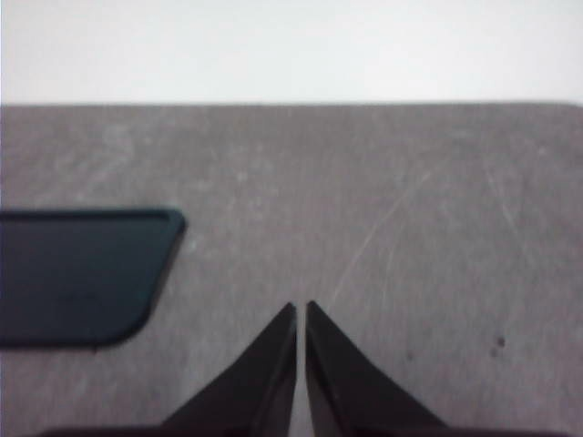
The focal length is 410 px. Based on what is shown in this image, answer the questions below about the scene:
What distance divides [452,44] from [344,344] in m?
0.672

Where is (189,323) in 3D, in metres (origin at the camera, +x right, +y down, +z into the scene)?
(-0.074, 0.072, 0.278)

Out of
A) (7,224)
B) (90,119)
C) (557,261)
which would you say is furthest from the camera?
(90,119)

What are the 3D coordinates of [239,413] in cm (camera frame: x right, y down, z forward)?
(-1.0, 3.3, 7.0)

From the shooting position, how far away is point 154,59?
64.9cm

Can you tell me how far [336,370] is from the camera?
0.083 m

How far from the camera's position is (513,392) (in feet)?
0.774

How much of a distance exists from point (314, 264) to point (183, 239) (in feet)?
0.390

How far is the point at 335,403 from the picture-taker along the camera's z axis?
7.4cm

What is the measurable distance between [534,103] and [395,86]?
0.796ft

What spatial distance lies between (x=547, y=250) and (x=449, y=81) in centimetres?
41.5

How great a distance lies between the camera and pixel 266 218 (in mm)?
394

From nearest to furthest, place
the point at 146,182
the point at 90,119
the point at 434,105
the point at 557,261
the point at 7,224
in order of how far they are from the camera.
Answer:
the point at 557,261, the point at 7,224, the point at 146,182, the point at 90,119, the point at 434,105

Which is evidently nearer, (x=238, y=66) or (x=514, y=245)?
(x=514, y=245)

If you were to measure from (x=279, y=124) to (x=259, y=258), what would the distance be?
32.4 centimetres

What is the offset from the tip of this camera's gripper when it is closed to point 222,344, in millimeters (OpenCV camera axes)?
(-50, 52, 141)

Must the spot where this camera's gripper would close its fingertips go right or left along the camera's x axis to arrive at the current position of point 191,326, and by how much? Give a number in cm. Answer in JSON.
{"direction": "left", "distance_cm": 7.3}

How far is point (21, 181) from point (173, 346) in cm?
31.6

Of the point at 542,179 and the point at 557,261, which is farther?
the point at 542,179

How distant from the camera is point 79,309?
0.933ft

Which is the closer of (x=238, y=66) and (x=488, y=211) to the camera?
(x=488, y=211)

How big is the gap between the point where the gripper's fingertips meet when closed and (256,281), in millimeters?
197

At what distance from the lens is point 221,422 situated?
68 mm

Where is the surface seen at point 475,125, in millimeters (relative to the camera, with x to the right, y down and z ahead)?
(263, -138, 615)

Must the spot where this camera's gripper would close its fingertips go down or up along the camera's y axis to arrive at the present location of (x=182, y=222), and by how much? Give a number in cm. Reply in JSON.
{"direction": "up", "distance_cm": 2.5}

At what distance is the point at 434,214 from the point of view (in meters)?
0.399

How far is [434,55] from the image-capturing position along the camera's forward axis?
25.84 inches
